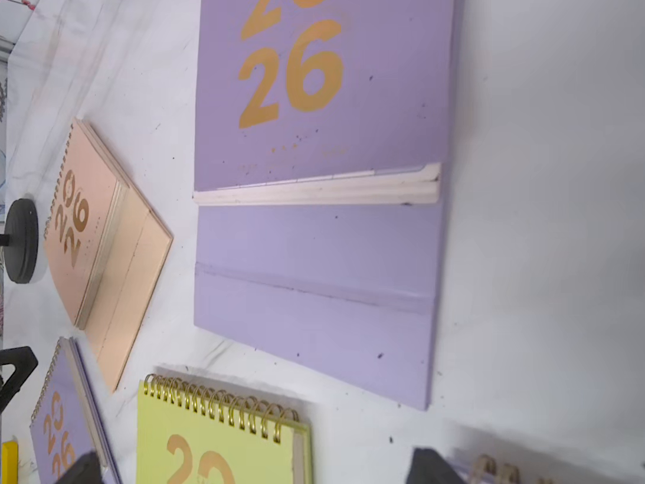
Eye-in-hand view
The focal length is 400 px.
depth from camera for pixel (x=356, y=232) 183 millimeters or so.
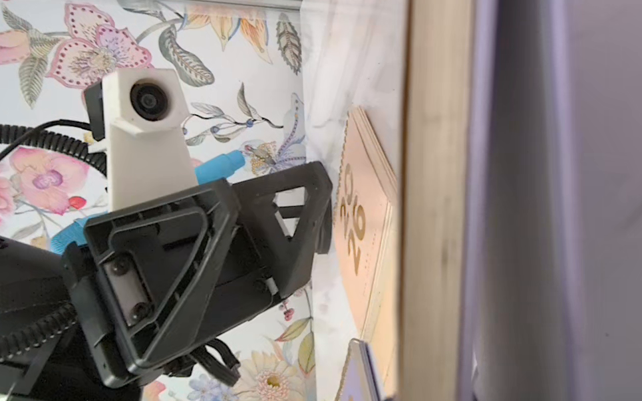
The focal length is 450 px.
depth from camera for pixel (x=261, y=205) 242 millimeters or so.
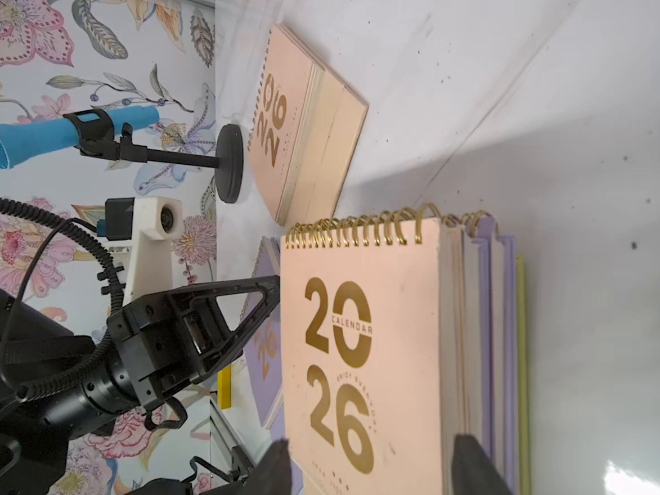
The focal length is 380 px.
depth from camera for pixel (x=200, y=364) 274 millimeters or so.
